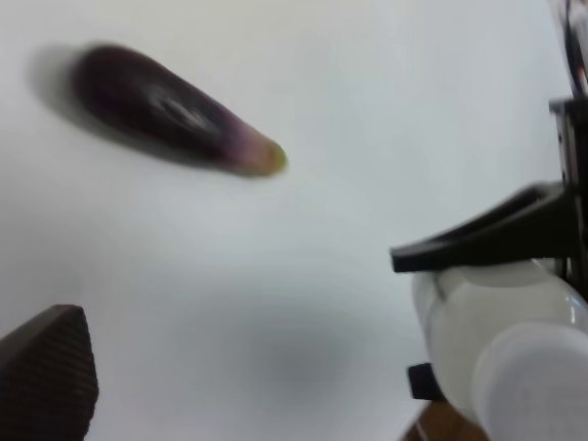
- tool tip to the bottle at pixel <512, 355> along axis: 1.9 inches
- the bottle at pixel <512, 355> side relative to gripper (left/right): Right
